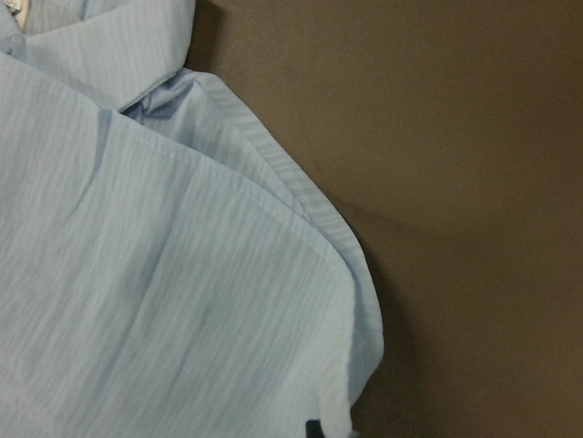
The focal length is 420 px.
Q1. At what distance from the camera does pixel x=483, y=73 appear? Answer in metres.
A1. It's about 0.173 metres away.

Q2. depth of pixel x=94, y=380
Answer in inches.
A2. It's 8.5 inches away.

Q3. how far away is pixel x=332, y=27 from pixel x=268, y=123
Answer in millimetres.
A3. My estimate is 51 millimetres.

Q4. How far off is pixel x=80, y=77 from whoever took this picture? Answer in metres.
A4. Somewhere near 0.220 metres.

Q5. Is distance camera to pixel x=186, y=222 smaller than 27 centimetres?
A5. yes

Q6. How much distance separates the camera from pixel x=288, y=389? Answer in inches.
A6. It's 7.6 inches away.

